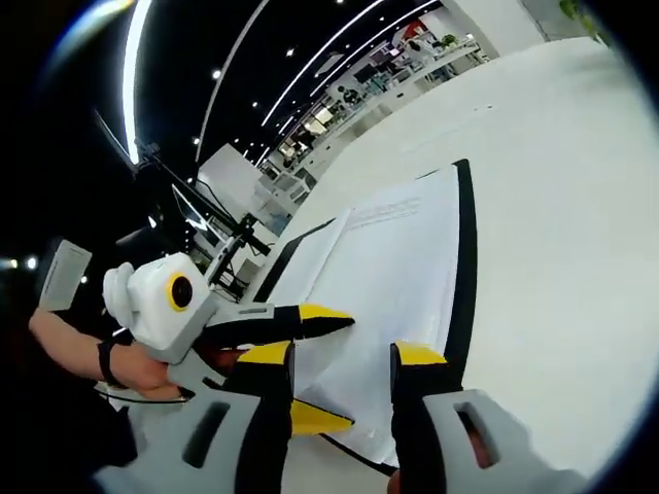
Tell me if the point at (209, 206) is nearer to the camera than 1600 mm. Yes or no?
Yes
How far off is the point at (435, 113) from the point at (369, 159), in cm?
roughly 22.2 cm
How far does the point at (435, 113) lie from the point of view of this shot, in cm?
It's 41.9 cm away.
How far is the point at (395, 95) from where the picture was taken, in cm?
173.4 cm or so.
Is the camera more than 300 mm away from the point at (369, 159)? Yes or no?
Yes
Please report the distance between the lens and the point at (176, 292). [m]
Its depth is about 0.117 m.
